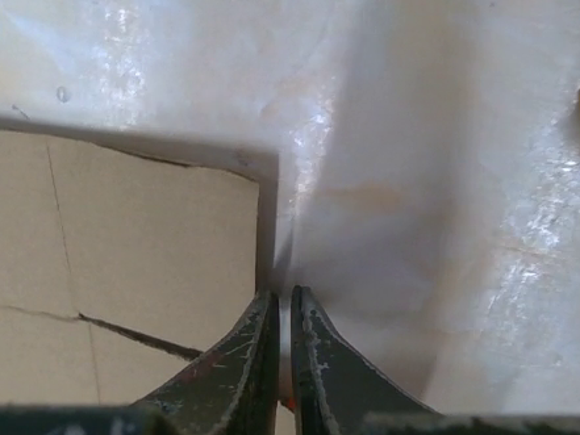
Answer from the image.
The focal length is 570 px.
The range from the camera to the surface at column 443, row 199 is 13 centimetres.
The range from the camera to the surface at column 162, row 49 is 13 centimetres.
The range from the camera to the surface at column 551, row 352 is 14 centimetres.
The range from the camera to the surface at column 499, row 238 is 13 centimetres.
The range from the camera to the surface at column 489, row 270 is 13 centimetres.
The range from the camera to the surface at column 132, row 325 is 17 centimetres.
